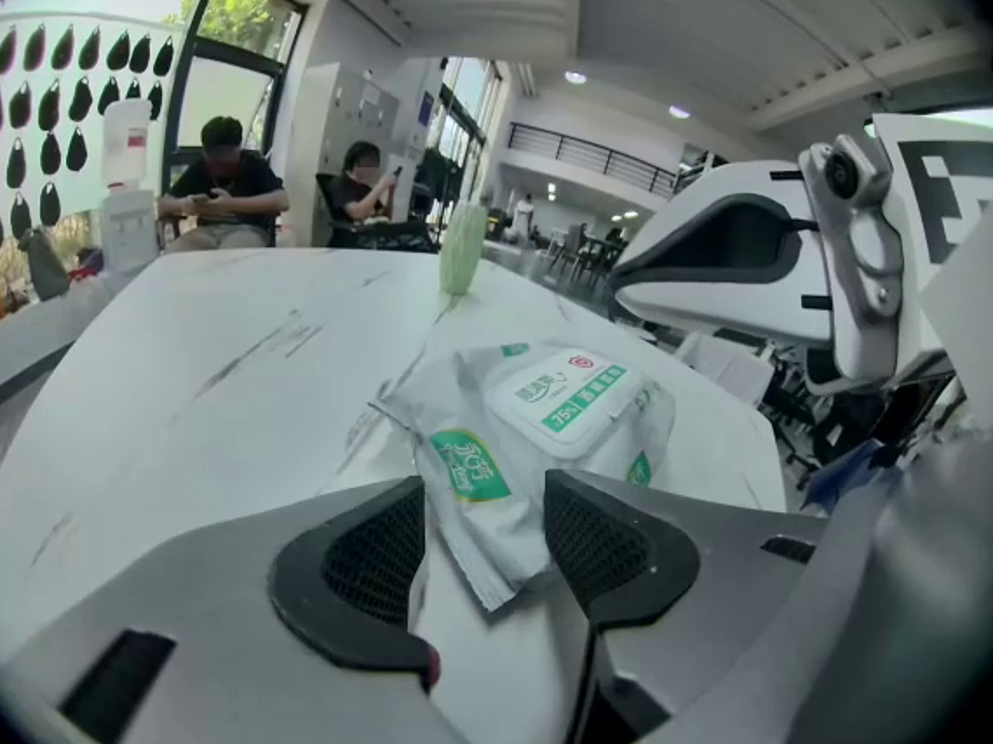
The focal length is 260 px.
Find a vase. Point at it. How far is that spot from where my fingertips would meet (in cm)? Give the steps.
Where the fingertips would meet: pixel (495, 466), depth ≈ 11.0 cm
Vase: pixel (464, 250), depth ≈ 33.9 cm
Forward = object depth - fingertip depth = 33.9 - 11.0 = 22.9 cm
Right of the fingertips ≈ -2.6 cm
Down from the fingertips ≈ -18.1 cm
Total distance = sqrt(forward^2 + right^2 + down^2) = sqrt(22.9^2 + (-2.6)^2 + (-18.1)^2) = 29.3 cm
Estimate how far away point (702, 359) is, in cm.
152.0
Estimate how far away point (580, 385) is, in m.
0.130
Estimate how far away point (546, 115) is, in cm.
466.2
